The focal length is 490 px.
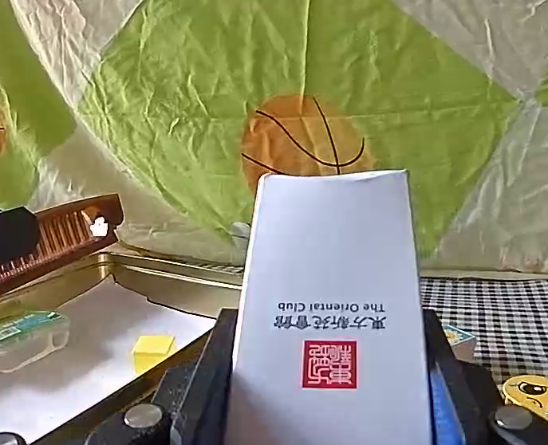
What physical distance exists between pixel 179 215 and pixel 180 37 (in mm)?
218

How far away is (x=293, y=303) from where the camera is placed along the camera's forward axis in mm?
106

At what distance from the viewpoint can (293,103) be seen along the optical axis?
52.5 centimetres

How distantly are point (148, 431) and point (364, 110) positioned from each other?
47.5 centimetres

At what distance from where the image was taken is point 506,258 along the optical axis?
0.509 meters

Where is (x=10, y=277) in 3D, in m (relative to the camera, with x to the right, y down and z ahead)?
(-0.102, 0.022, 0.170)

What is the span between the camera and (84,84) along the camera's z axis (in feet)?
1.913

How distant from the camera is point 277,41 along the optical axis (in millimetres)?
516

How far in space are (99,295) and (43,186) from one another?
0.888 ft

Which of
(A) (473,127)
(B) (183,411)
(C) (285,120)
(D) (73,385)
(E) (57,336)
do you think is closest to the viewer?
(B) (183,411)

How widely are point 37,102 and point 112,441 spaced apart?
25.80 inches

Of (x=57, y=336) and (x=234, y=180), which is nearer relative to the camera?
(x=57, y=336)

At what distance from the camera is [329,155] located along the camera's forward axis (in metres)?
0.526

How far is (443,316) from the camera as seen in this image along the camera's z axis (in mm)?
437

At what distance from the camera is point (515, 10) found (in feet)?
1.485

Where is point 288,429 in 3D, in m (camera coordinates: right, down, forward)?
(0.002, 0.040, 0.089)

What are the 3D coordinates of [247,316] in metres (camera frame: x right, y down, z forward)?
(-0.006, 0.020, 0.106)

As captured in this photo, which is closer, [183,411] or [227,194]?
[183,411]

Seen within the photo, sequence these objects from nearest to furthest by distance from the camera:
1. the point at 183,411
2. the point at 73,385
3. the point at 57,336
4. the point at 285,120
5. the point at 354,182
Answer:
the point at 183,411 → the point at 354,182 → the point at 73,385 → the point at 57,336 → the point at 285,120

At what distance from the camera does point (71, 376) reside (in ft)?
1.037

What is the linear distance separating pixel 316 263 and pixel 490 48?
1.517 ft

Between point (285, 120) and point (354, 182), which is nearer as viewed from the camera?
point (354, 182)

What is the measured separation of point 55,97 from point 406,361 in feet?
2.124
